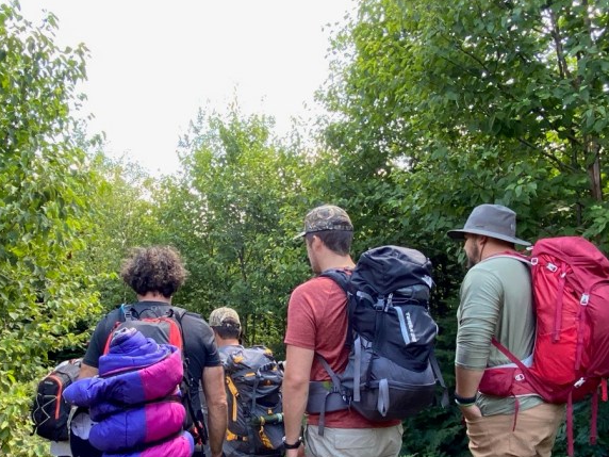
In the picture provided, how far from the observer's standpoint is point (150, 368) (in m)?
2.40

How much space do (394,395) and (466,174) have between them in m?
3.11

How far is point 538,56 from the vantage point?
5.20 m

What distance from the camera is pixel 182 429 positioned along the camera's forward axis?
249 cm

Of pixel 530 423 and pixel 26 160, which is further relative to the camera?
pixel 26 160

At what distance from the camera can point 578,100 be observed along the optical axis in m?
4.66

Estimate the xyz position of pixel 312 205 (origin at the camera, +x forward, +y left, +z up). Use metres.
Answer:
(10.48, -0.08, 0.33)

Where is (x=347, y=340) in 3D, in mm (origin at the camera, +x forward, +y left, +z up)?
(2776, -203, -579)

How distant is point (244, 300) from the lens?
11619mm

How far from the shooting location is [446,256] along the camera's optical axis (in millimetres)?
7430

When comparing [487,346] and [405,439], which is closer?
[487,346]

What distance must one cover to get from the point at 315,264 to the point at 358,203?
17.0ft

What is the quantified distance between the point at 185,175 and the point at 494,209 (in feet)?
37.1

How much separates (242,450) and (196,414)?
542mm

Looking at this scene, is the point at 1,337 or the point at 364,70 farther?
the point at 364,70

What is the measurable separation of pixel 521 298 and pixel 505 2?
3237mm

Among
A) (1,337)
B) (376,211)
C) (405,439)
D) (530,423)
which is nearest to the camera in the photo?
(530,423)

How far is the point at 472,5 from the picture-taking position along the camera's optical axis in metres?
5.18

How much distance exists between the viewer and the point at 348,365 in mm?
2699

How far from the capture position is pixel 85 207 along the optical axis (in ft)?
18.2

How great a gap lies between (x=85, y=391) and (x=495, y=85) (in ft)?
14.5

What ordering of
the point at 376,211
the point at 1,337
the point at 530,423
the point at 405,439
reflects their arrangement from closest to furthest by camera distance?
1. the point at 530,423
2. the point at 1,337
3. the point at 405,439
4. the point at 376,211

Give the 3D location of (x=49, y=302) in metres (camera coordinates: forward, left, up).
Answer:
(5.78, 2.79, -0.82)
